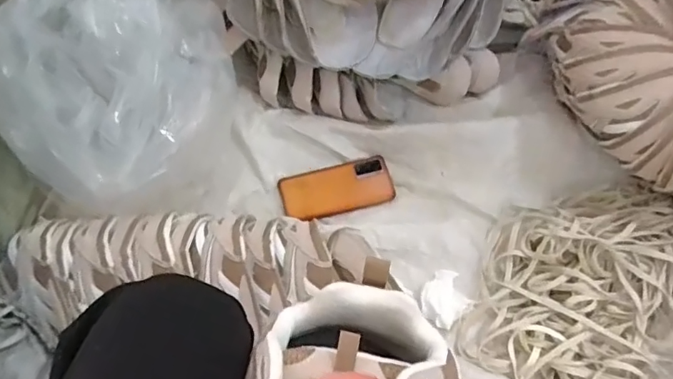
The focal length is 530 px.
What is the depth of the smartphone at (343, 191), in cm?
79.7
